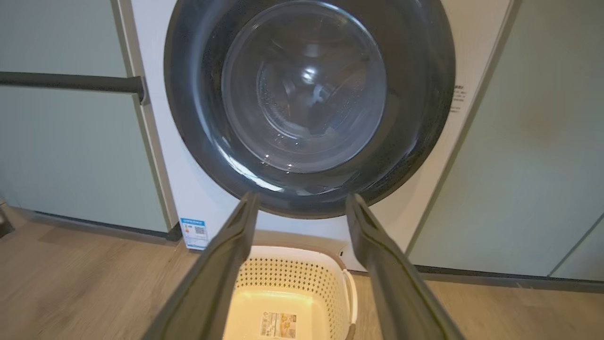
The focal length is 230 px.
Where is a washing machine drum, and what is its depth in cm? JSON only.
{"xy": [311, 81], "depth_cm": 42.0}
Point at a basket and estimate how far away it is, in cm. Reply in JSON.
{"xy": [294, 292], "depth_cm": 59.4}
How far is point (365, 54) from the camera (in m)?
0.373
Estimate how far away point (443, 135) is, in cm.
42.3
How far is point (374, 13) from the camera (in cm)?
33.0
